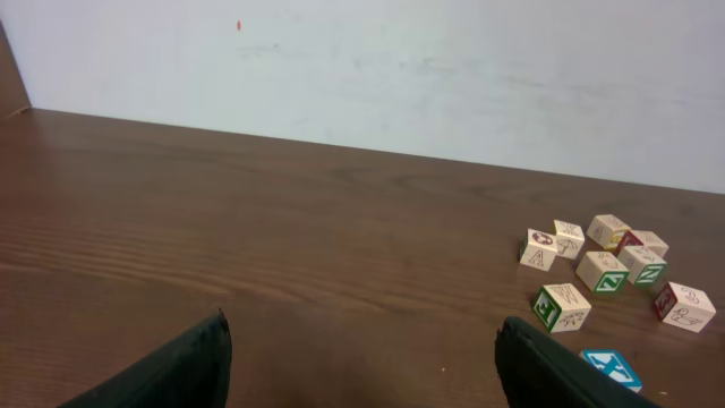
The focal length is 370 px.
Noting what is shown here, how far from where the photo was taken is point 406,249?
15.72 inches

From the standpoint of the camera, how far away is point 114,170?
18.48 inches

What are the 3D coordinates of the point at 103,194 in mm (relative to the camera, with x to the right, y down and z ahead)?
(-303, -12, 423)

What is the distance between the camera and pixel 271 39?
0.54 m

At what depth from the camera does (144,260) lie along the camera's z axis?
339 mm

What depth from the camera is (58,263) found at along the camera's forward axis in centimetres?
32.4

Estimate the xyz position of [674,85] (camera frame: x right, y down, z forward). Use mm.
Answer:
(459, -177, 540)

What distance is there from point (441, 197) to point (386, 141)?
156 mm

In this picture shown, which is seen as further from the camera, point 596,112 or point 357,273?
point 596,112

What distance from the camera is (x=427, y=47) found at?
1.740 ft

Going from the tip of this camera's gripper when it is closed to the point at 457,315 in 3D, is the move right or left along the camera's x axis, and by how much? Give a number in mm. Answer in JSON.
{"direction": "right", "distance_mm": 82}

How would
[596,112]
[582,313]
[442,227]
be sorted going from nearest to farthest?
1. [582,313]
2. [442,227]
3. [596,112]

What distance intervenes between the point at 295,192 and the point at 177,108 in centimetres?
28.6

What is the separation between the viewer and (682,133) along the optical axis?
0.58 meters

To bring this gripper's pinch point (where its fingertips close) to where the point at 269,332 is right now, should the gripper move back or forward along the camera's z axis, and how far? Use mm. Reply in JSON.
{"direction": "forward", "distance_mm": 192}

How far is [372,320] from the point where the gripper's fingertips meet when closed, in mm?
225

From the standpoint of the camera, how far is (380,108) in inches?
22.83

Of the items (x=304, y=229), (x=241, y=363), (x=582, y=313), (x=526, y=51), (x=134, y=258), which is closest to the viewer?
(x=241, y=363)

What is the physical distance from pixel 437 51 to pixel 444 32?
0.03 metres

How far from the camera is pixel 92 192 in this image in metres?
0.42

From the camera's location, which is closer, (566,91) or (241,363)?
(241,363)

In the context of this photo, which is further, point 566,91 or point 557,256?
point 566,91

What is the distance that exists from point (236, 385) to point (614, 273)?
0.36m

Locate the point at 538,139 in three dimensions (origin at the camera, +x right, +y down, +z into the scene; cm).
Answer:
(28.1, -10.6, 59.4)

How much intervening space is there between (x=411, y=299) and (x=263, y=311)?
13.1 cm

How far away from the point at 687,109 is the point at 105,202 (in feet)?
2.66

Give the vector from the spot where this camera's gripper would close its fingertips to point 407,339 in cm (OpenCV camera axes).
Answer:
(3.5, 7.5, 20.3)
